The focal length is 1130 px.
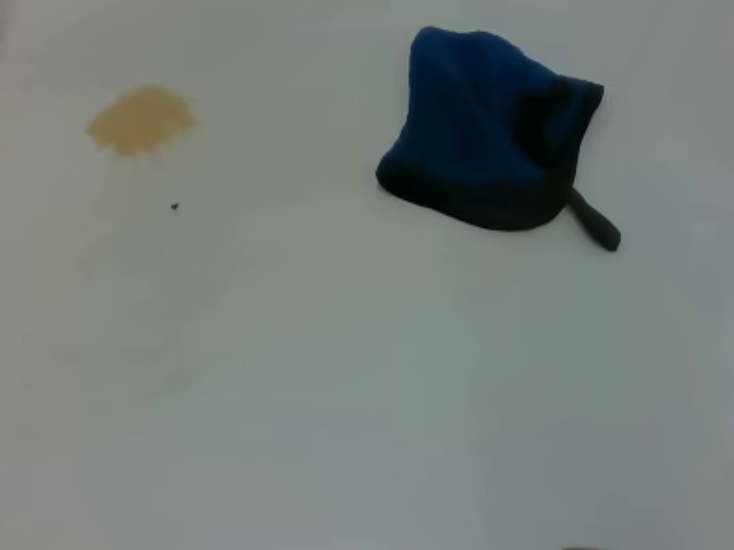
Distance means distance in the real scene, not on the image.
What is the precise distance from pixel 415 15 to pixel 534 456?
0.930 feet

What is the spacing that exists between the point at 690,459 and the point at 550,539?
75 millimetres

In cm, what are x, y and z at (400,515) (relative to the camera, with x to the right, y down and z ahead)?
(1.5, 10.6, 49.3)

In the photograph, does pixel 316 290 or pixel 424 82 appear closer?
pixel 316 290

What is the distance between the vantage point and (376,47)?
649mm

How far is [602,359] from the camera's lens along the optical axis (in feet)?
1.75

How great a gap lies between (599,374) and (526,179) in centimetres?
11.5

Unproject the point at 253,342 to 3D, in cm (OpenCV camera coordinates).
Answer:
(-5.5, 3.3, 54.3)

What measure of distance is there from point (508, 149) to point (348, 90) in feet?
0.32

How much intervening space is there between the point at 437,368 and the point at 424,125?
0.15m

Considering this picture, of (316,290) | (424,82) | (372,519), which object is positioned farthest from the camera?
(424,82)

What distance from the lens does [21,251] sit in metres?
0.57

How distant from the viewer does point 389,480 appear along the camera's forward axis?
50.2 centimetres

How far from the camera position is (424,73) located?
633mm

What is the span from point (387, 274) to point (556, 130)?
0.12 m

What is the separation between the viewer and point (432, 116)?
0.61m

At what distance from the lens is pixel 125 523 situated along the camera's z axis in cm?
49.4

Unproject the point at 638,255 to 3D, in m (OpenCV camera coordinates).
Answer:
(0.136, -0.010, 0.567)

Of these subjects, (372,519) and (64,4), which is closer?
(372,519)

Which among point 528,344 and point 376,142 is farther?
point 376,142

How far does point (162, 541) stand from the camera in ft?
1.60

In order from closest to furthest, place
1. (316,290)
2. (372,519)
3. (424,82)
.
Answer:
(372,519), (316,290), (424,82)

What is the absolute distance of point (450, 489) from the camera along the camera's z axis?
1.637 feet
